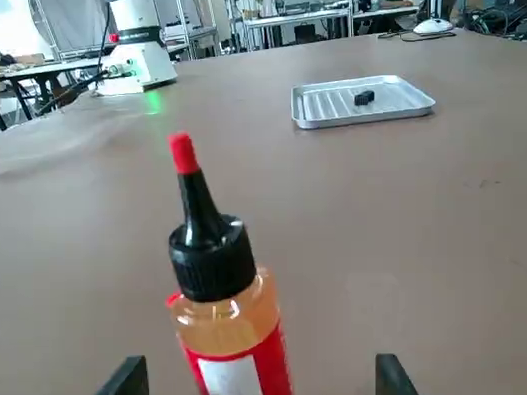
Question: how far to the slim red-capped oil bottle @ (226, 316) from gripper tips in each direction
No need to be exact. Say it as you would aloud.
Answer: Eight millimetres to the left, thirty-four millimetres up and forty-five millimetres back.

